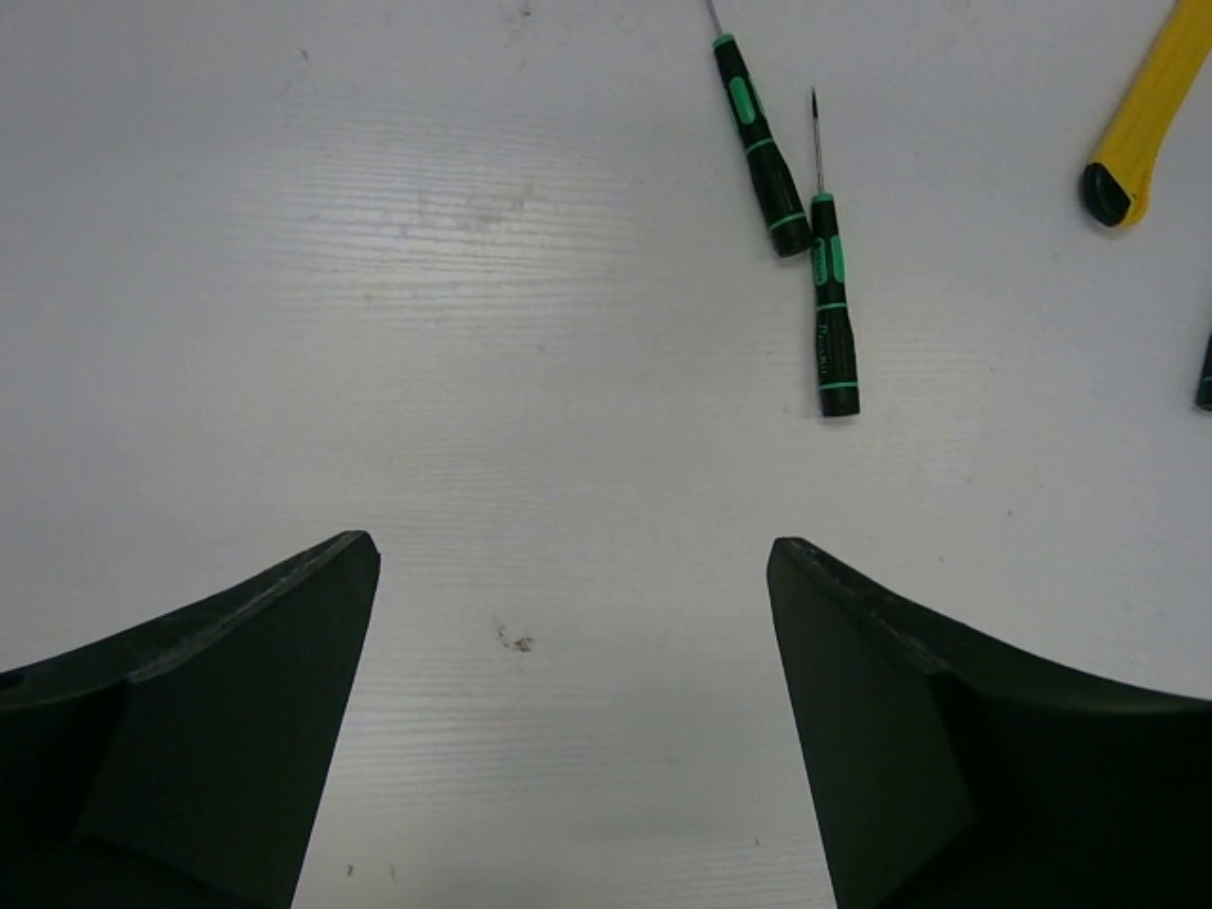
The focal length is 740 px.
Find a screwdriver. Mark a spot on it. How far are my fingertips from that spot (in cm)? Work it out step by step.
Where the fingertips would meet: at (570, 550), depth ≈ 14.9 cm
Screwdriver: at (836, 336), depth ≈ 31.9 cm
Forward = object depth - fingertip depth = 31.9 - 14.9 = 17.0 cm
Right of the fingertips ≈ 10.8 cm
Down from the fingertips ≈ -7.3 cm
Distance = √(forward² + right² + down²) = √(17.0² + 10.8² + (-7.3)²) = 21.4 cm
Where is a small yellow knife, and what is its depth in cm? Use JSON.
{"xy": [1118, 175], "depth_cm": 32.8}
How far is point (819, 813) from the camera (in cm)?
11.9
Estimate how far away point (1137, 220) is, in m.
0.336
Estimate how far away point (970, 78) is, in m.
0.331
